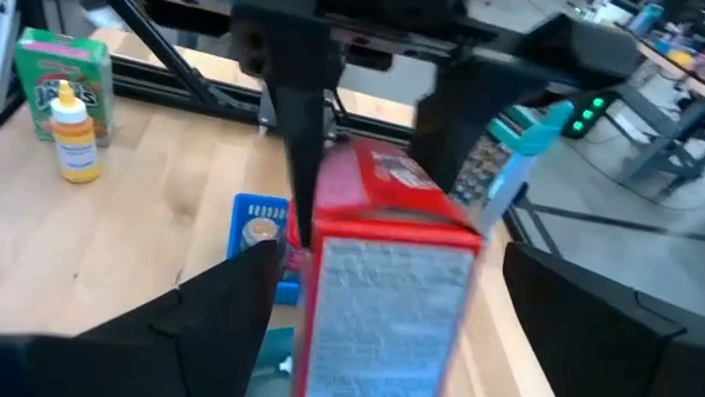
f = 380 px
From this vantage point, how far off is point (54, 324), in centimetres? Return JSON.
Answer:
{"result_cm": 33.1}
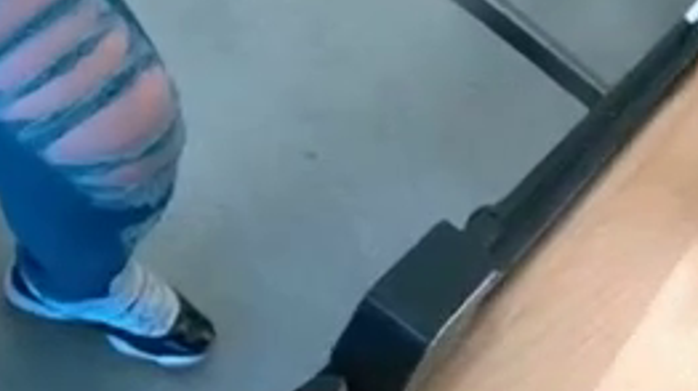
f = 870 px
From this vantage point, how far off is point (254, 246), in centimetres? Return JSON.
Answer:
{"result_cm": 135.5}
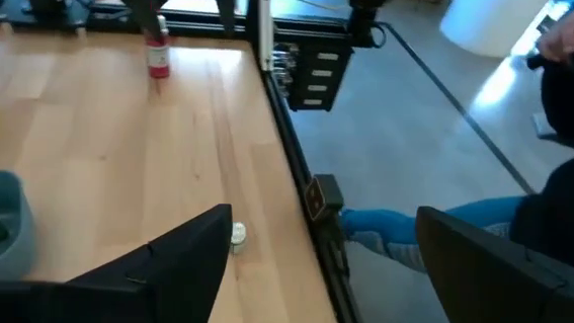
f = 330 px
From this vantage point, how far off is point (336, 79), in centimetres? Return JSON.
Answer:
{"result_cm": 79.9}
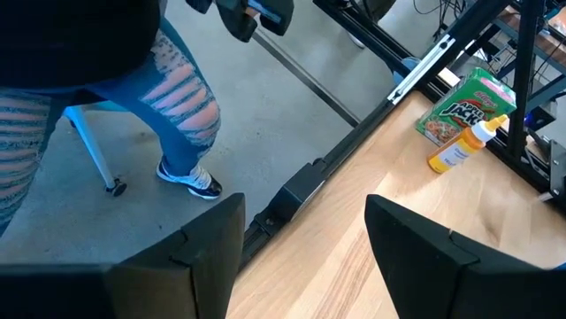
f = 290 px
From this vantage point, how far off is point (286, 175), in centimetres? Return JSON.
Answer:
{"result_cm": 141.6}
